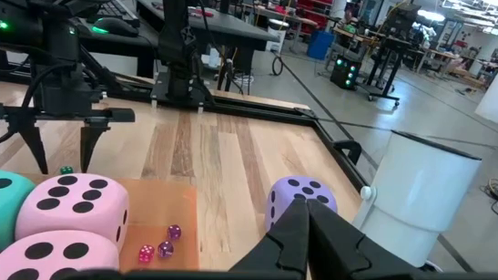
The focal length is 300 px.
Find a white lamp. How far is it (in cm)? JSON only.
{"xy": [414, 194], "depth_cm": 33.9}
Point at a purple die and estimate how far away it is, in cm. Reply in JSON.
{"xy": [292, 187], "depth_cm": 40.3}
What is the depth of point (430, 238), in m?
0.36
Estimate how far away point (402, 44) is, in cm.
427.5
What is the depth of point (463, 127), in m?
4.66
